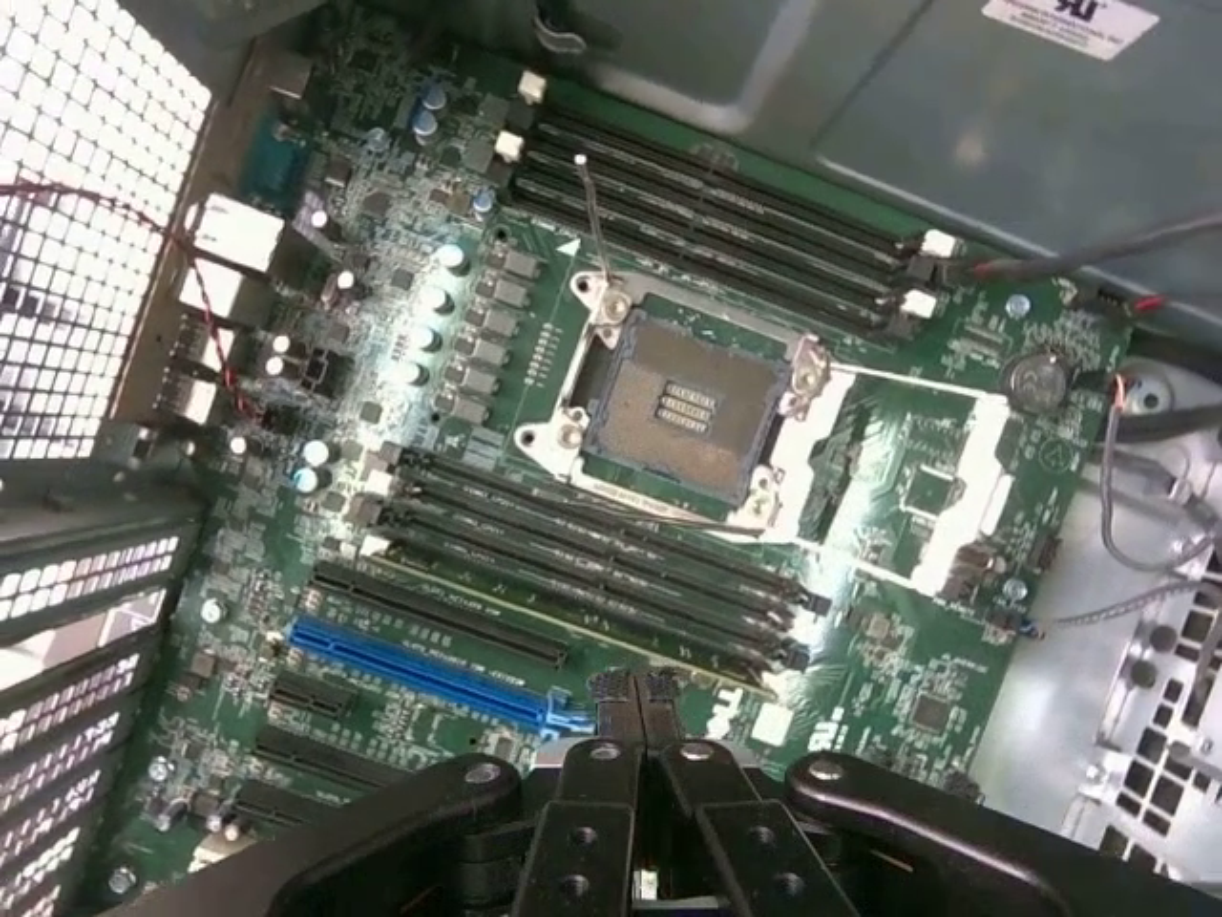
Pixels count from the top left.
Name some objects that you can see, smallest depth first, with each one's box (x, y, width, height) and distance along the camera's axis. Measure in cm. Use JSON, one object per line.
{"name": "black cable", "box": [970, 210, 252, 71], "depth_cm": 18.8}
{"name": "black cable", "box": [1100, 403, 118, 170], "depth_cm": 25.8}
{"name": "green motherboard", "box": [90, 15, 1037, 889], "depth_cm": 25.9}
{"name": "black cable", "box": [1046, 581, 176, 120], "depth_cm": 27.1}
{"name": "black cable", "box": [1117, 403, 105, 42], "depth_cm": 28.1}
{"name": "black cable", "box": [1128, 327, 94, 59], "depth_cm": 28.5}
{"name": "black cable", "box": [1115, 451, 107, 84], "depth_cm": 28.7}

